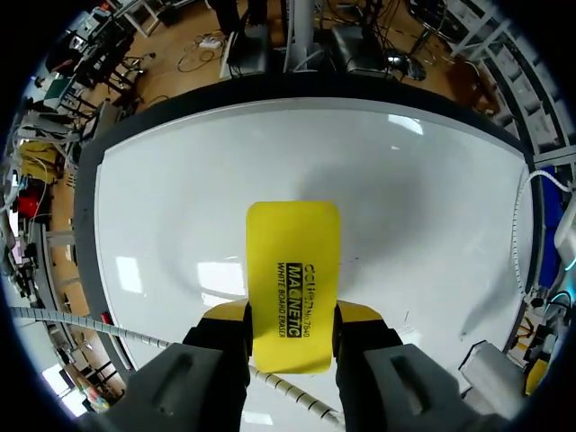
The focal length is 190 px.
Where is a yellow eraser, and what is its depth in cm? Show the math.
Pixel: (292, 236)
Opposite edges: (248, 287), (337, 287)
Apparent span = 337 - 248 = 89 px
Actual span ≈ 4.5 cm
Depth = focal length * actual span / apparent span = 190 * 4.5 / 89 = 9.6 cm
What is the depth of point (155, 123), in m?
0.179
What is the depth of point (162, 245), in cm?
17.8
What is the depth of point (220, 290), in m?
0.176
